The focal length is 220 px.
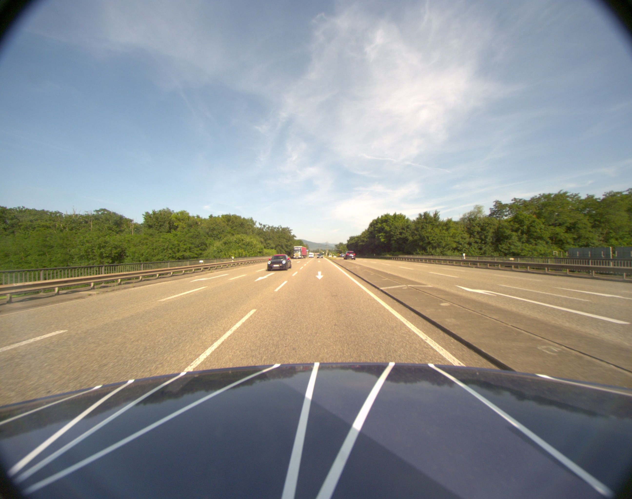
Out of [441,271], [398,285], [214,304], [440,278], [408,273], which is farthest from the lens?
[441,271]

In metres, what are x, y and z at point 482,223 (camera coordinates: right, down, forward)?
(32.07, -5.43, 42.95)

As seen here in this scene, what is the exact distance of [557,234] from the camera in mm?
44419

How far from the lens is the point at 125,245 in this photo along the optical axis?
5198 cm

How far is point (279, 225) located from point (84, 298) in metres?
71.8

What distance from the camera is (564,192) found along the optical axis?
4504cm

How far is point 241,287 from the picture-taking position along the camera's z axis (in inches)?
438

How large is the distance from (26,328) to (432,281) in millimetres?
14426

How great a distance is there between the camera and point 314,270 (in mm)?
19479

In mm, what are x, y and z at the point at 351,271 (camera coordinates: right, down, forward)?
(2597, 1446, 16807)

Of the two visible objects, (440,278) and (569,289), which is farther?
(440,278)

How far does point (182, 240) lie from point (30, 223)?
66.2 meters

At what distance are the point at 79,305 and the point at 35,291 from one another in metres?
1.37

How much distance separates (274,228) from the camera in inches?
2688

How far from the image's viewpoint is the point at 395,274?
1455cm

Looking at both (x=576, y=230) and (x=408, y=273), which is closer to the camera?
(x=408, y=273)

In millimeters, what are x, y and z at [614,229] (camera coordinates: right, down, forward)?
(54480, -4060, 40622)

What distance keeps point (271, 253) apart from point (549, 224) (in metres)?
61.2

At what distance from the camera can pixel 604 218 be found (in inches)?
1753

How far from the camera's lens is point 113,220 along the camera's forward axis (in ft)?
239

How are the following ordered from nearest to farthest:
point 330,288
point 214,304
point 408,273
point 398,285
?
point 214,304 → point 398,285 → point 330,288 → point 408,273

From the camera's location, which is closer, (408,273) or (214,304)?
(214,304)

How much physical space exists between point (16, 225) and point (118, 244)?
6974 centimetres
